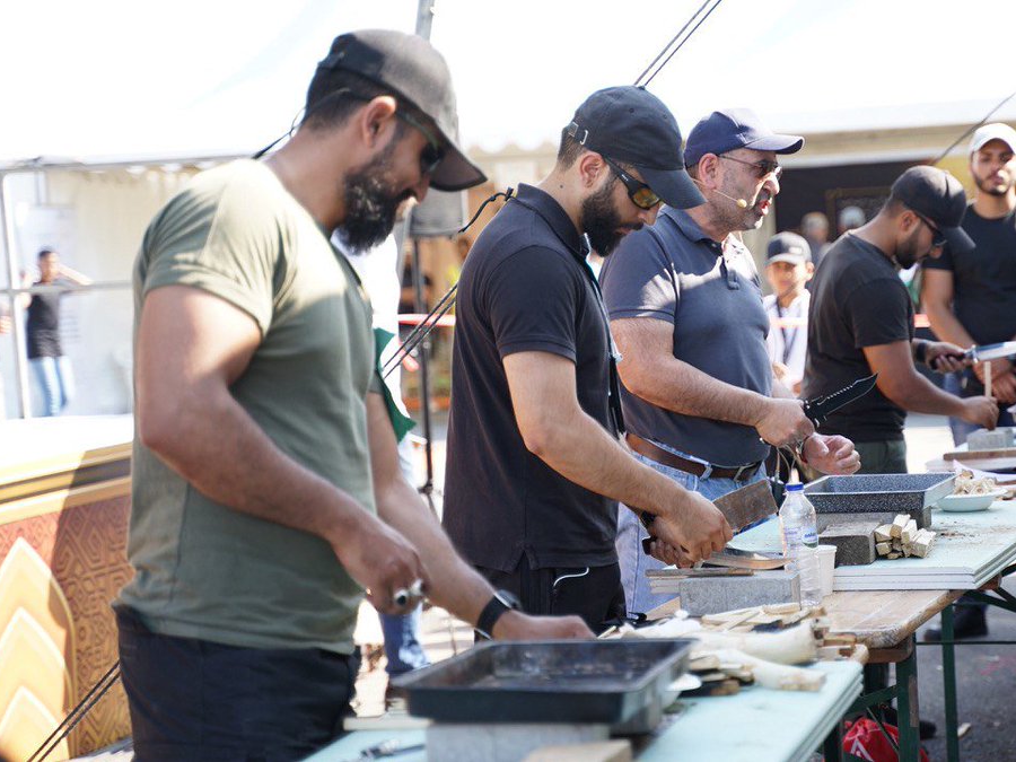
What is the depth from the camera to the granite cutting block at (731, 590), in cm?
287.5
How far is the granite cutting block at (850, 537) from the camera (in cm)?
329.1
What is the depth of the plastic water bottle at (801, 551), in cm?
297.3
